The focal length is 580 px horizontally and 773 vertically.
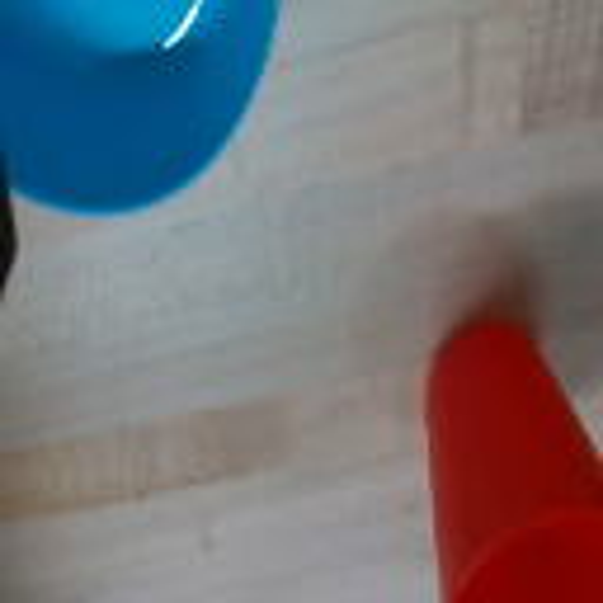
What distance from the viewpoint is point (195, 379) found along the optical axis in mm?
238

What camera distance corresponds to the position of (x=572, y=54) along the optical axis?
7.57 inches

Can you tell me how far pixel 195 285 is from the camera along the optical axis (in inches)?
8.66

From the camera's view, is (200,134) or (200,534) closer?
(200,134)

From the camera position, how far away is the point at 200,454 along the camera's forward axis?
10.04 inches

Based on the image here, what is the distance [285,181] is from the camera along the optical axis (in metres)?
0.20

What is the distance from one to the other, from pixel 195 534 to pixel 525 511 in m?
0.16

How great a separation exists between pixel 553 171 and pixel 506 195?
1.7 cm

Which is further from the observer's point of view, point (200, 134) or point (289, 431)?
point (289, 431)

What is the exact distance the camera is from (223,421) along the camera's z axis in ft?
0.81

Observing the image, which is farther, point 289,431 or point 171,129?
point 289,431

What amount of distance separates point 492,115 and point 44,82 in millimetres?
144

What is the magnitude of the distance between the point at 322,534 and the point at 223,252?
0.12 metres

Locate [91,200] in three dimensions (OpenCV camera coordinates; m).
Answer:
(-0.060, -0.021, 0.167)

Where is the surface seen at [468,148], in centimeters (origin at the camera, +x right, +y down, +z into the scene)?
(5.8, -4.0, 20.3)

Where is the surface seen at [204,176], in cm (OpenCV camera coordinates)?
(-3.4, -3.2, 20.3)

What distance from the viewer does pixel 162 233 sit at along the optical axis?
0.691ft

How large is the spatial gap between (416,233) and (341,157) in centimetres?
3.6

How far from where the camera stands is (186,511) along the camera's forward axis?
0.27 metres

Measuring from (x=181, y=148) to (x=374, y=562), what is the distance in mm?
190

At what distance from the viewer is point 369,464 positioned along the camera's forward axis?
261 millimetres
